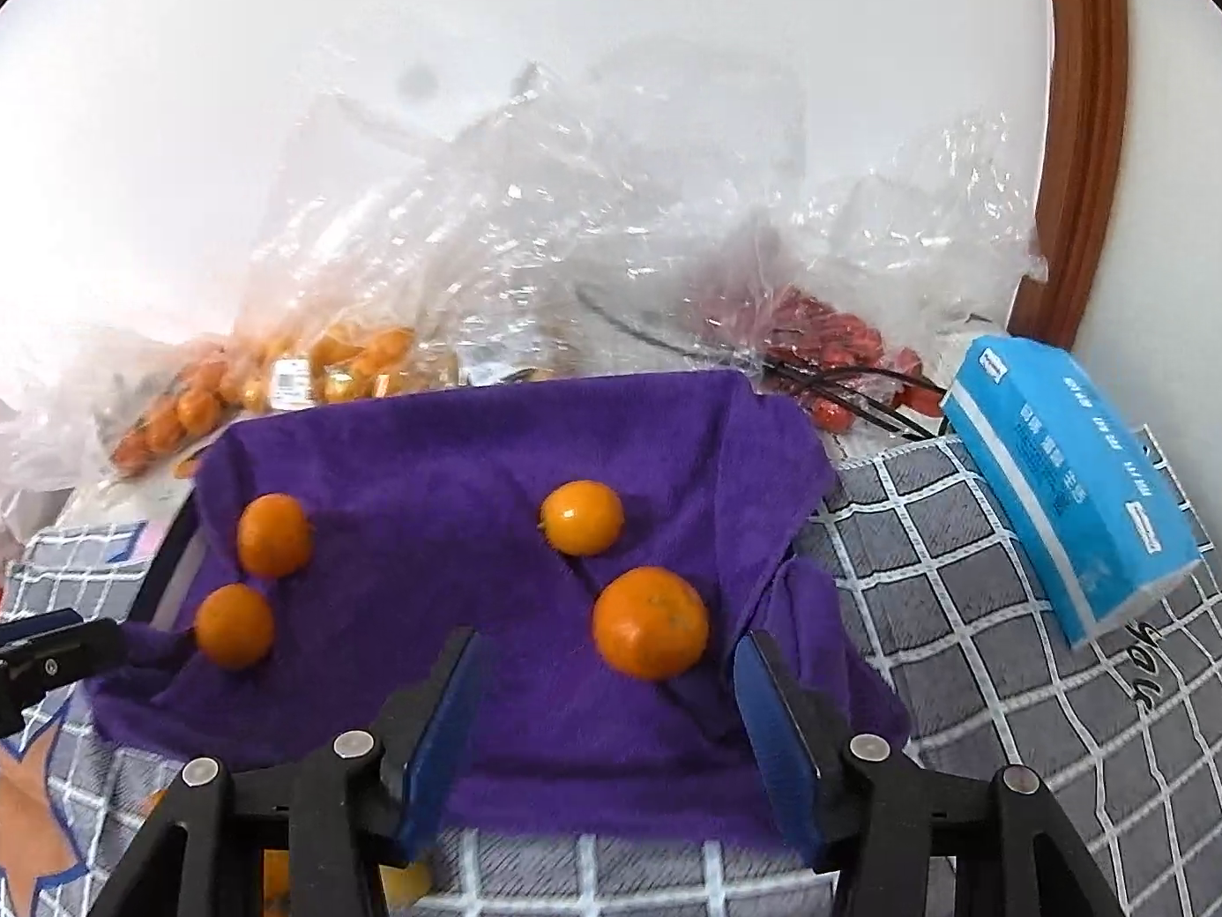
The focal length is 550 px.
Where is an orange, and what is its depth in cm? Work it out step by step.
Location: (650, 622)
Opposite edges: (592, 624), (710, 624)
Size in pixels = 710 - 592 = 118 px
Actual size ≈ 4.2 cm
Distance = focal length · actual size / size in pixels = 550 · 4.2 / 118 = 19.6 cm
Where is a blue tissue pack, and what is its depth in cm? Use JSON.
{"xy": [1067, 467], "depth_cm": 17.5}
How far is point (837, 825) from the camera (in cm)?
6.2
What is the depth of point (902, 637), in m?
0.202
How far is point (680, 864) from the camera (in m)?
0.152
